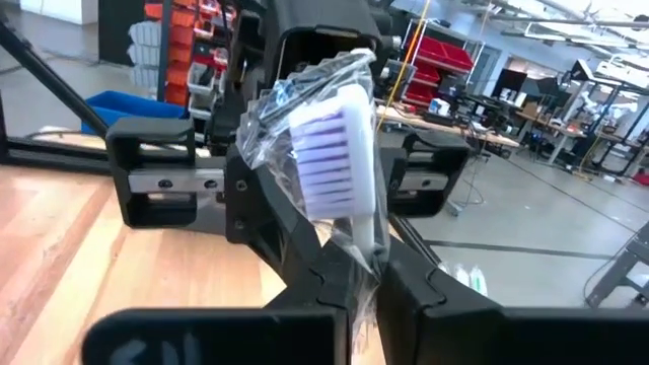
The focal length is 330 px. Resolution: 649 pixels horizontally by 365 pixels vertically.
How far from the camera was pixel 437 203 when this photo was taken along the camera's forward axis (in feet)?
0.685

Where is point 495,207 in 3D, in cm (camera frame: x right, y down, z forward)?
(183.9, 25.6, 352.9)

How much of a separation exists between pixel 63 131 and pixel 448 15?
581.1 cm

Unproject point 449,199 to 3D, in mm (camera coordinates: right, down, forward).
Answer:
(1246, 156, 3285)

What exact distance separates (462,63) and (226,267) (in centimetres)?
551.2

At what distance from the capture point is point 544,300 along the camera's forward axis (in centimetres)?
218.6

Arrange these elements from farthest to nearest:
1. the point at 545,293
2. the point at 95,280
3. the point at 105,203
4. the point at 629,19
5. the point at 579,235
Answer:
the point at 629,19 → the point at 579,235 → the point at 545,293 → the point at 105,203 → the point at 95,280

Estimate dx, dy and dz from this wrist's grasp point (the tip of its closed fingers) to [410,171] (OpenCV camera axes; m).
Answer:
(0.038, -0.025, 0.080)

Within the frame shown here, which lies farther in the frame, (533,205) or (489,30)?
(489,30)

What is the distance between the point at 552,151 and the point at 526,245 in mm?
3733

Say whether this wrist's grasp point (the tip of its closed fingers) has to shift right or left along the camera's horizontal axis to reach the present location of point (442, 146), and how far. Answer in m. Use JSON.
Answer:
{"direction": "right", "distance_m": 0.053}

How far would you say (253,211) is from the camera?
15.6cm

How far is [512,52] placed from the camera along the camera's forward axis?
5.268 meters

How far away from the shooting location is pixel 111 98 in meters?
2.169

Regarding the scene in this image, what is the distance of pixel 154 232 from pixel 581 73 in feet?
21.849

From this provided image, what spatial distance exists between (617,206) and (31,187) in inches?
241.93

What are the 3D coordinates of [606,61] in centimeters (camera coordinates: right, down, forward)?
(439.1, -191.5, 504.8)

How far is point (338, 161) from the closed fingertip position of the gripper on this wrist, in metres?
0.032

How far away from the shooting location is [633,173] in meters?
5.287

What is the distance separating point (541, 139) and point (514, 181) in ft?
5.536

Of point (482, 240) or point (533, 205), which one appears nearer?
point (482, 240)

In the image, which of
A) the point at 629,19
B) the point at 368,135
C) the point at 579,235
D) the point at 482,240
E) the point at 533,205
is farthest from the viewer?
the point at 629,19

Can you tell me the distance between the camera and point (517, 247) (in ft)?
9.160

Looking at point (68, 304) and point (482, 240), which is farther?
point (482, 240)

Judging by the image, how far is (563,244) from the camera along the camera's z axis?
308.7cm

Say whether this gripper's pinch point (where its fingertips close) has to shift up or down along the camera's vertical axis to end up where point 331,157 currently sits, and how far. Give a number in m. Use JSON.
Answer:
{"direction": "up", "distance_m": 0.026}

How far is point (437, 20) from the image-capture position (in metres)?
5.245
